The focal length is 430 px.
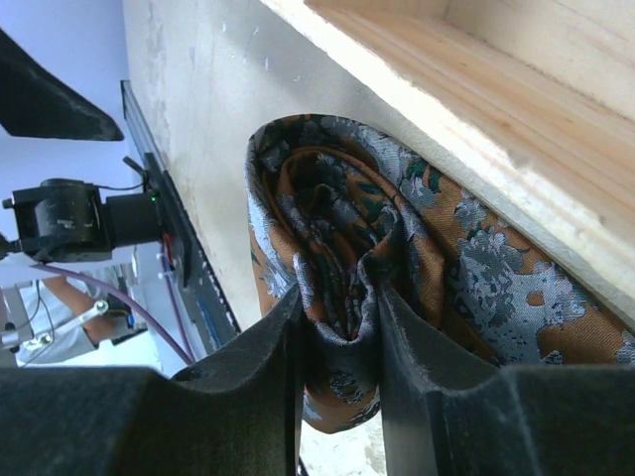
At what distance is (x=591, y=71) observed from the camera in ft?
0.29

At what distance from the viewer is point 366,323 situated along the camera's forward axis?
0.12 metres

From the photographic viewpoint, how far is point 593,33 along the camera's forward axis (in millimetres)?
88

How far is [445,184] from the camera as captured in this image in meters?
0.13

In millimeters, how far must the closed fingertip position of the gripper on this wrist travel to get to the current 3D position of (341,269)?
12

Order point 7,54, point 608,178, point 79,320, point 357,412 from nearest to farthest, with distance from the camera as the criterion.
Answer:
point 608,178 → point 357,412 → point 7,54 → point 79,320

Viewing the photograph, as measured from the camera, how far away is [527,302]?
0.365 feet

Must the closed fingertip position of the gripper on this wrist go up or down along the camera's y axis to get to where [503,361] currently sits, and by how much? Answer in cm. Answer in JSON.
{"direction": "down", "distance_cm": 1.8}

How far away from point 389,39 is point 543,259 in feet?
0.21

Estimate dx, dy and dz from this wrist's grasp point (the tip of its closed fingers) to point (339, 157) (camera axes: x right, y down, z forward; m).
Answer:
(0.000, -0.047, 0.010)

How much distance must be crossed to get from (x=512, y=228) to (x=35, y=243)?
478mm

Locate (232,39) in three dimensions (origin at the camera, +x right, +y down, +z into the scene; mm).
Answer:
(-53, -125, 277)

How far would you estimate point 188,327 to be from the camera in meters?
0.57

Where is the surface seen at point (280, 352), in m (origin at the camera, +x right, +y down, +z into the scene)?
(-0.007, 0.023, 0.087)

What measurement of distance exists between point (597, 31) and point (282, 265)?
0.10 m

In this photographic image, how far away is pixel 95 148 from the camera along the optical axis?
0.77 m

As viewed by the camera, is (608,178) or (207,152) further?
(207,152)

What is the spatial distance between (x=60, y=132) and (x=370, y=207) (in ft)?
0.56

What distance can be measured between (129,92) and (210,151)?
0.41 meters

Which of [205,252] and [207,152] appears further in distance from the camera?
[205,252]

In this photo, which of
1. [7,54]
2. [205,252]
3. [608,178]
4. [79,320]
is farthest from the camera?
[79,320]

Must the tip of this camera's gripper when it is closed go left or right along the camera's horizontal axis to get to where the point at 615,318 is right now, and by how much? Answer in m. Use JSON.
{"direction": "right", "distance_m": 0.059}

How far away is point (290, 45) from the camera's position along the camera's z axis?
0.21 meters

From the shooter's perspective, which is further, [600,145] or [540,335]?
[540,335]

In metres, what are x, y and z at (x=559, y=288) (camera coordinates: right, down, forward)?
(0.060, 0.012, 0.102)

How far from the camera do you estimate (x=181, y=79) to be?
40.7 centimetres

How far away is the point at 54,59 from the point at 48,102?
53.8 centimetres
